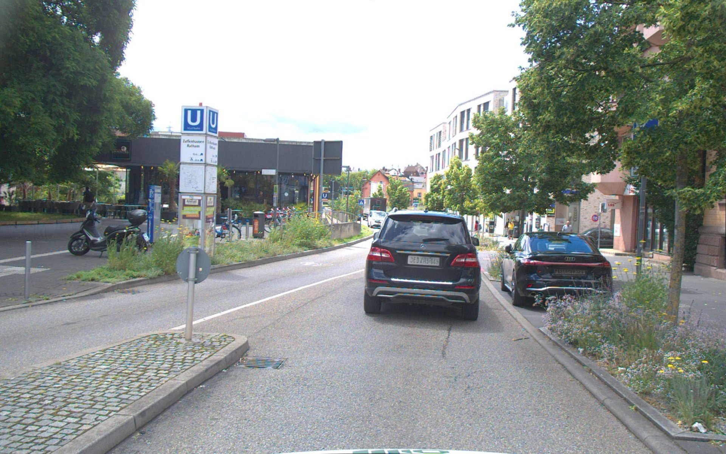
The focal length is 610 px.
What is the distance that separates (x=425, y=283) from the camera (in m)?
9.08

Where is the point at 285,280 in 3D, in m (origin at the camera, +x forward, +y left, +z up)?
(14.59, 1.99, -1.30)

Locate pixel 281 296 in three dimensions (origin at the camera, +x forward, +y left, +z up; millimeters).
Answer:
(11732, 1676, -1348)

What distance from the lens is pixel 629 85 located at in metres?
7.61

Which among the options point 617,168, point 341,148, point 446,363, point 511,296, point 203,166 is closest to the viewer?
point 446,363

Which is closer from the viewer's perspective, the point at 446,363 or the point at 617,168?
the point at 446,363

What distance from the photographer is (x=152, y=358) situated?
6.18 metres

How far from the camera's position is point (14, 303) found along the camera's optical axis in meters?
9.91

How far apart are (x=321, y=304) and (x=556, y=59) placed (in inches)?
226

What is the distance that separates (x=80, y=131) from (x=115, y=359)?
18090mm

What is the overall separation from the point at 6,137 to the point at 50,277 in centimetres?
900

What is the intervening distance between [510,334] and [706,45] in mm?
4916

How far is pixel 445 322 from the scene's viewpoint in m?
9.65

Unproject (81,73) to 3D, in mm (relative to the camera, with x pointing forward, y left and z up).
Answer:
(18277, 8620, 4270)

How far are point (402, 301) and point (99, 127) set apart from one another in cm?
1679

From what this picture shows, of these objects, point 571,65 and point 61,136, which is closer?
point 571,65

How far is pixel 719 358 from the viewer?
5.42 meters

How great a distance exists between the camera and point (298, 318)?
9.45m

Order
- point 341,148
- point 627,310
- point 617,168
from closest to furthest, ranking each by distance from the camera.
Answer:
point 617,168 < point 627,310 < point 341,148

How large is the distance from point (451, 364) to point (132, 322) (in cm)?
475

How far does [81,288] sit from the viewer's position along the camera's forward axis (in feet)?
37.4

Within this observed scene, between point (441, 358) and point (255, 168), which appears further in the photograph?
point (255, 168)

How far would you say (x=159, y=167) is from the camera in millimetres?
38040
